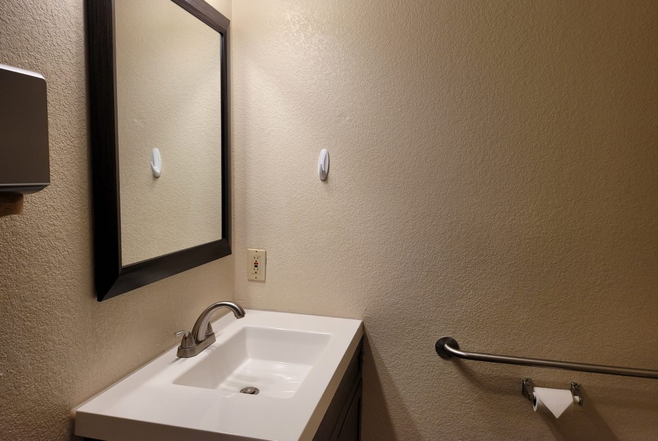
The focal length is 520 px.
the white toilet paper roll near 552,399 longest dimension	0.4 ft.
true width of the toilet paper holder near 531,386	0.6 ft.
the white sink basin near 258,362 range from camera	4.8 ft.
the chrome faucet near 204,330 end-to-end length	0.6 ft.
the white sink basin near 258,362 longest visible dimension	1.4 ft.
